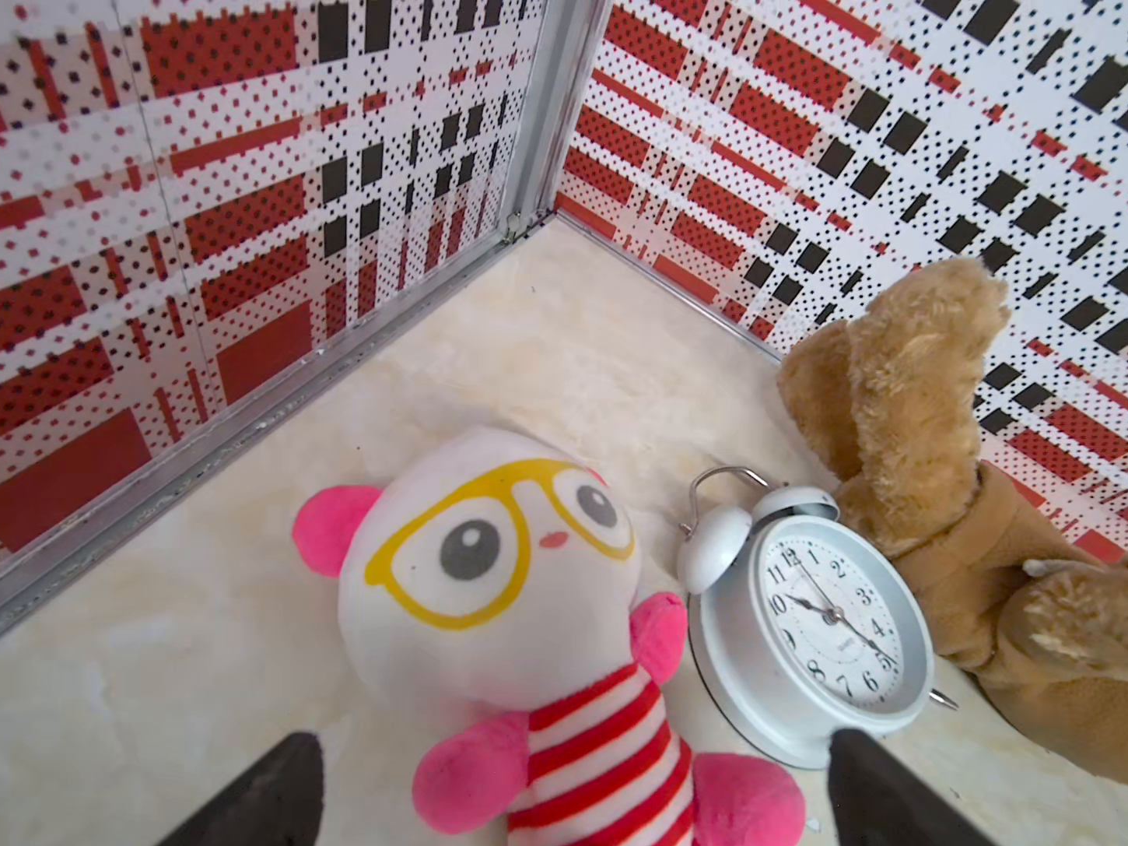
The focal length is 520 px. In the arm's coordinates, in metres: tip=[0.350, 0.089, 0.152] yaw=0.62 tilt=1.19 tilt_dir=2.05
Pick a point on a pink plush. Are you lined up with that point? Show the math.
Pink plush: at (527, 647)
Going straight down, the gripper lands at: (479, 821)
Error right in the picture ≈ 0.009 m
Error up in the picture ≈ 0.045 m
Picture right, in the arm's axes = (cos(yaw), sin(yaw)) = (cos(0.62), sin(0.62)) = (0.814, 0.581)
Picture up, in the arm's axes = (-sin(yaw), cos(yaw)) = (-0.581, 0.814)
Move = error right * picture right + error up * picture up = 0.009 * (0.814, 0.581) + 0.045 * (-0.581, 0.814) = (-0.019, 0.042) m
Target = tip + move = (0.350, 0.089) + (-0.019, 0.042) = (0.331, 0.131) m
Distance to move = sqrt((-0.019)^2 + 0.042^2) = 0.046 m
Lined up (within 0.02 m)? 0.046 >= 0.02, so no
